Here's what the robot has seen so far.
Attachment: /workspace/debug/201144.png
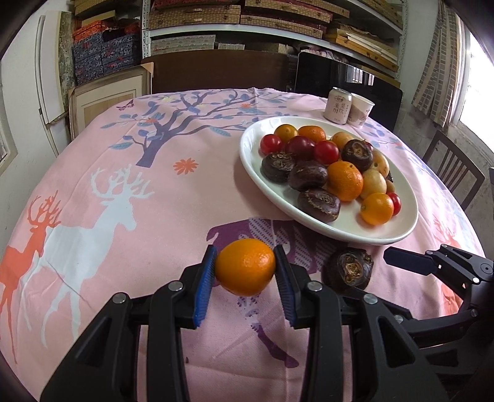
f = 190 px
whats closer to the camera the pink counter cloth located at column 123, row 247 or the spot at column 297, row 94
Between the pink counter cloth located at column 123, row 247 and the spot at column 297, row 94, the one more in the foreground is the pink counter cloth located at column 123, row 247.
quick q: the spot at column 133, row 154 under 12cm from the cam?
no
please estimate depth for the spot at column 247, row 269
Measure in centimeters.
The distance between the lens and the spot at column 247, row 269 is 9.7cm.
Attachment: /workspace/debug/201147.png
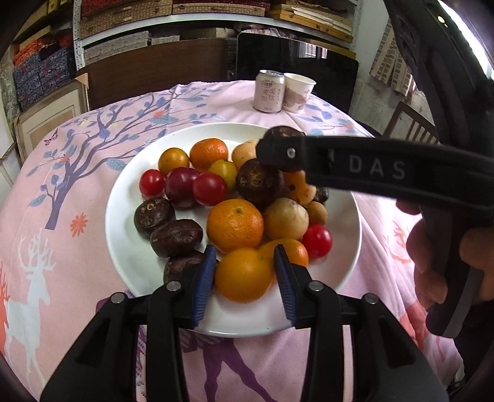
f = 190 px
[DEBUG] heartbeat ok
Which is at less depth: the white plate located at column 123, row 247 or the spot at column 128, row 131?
Between the white plate located at column 123, row 247 and the spot at column 128, row 131, the one more in the foreground is the white plate located at column 123, row 247.
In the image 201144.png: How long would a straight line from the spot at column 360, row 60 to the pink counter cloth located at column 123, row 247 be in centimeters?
The pink counter cloth located at column 123, row 247 lies at a distance from the spot at column 360, row 60 of about 162.5cm.
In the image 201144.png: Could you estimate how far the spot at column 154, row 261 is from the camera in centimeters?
Along the camera's viewing axis, the spot at column 154, row 261 is 14.0cm out.
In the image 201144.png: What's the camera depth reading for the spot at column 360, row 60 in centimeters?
The spot at column 360, row 60 has a depth from the camera of 88.9cm.
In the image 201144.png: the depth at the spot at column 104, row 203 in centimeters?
The distance from the camera to the spot at column 104, row 203 is 17.1cm.
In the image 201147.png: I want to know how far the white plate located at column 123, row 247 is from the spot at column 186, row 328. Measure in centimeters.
The straight-line distance between the white plate located at column 123, row 247 and the spot at column 186, row 328 is 10.4cm.
